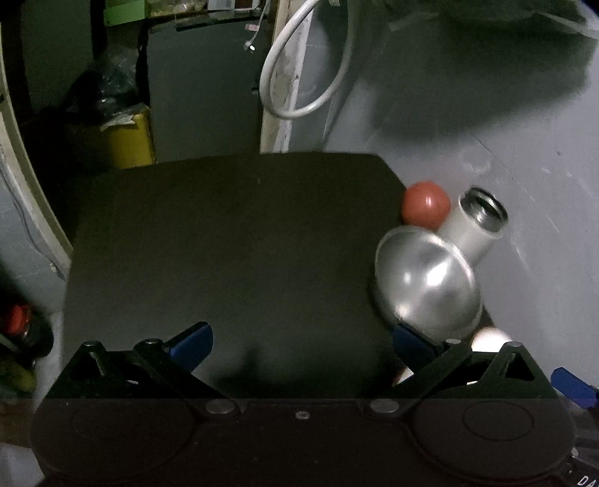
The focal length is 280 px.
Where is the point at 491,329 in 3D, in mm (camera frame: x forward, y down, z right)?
(241, 75, 201)

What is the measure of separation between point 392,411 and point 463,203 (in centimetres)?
27.4

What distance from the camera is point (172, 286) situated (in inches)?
9.84

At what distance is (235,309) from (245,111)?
0.897 meters

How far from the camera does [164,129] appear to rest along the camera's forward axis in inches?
33.71

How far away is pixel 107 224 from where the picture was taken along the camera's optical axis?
279 mm

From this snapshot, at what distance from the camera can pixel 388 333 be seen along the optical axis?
0.261 m

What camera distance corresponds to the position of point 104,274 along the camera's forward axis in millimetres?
241

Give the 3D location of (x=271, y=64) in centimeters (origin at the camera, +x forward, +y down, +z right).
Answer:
(38.8, -32.9, -5.3)

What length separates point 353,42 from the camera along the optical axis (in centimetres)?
39.2

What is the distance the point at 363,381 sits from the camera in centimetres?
22.8

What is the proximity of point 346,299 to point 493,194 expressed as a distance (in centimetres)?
22.3

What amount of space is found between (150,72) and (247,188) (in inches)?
28.93

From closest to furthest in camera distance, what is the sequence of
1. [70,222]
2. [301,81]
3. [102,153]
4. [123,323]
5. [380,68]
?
[123,323], [380,68], [301,81], [70,222], [102,153]

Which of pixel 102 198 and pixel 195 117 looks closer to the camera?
pixel 102 198

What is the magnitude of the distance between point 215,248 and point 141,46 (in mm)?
1496

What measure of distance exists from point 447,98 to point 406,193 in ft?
0.512

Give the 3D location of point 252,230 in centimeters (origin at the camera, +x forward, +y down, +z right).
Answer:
(30.9, -3.2, -5.6)

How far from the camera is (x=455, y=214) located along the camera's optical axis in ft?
0.893

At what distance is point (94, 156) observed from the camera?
1159 mm

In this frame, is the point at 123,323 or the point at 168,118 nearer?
the point at 123,323

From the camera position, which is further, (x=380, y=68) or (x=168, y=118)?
(x=168, y=118)

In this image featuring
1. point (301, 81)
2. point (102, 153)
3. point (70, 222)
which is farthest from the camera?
point (102, 153)
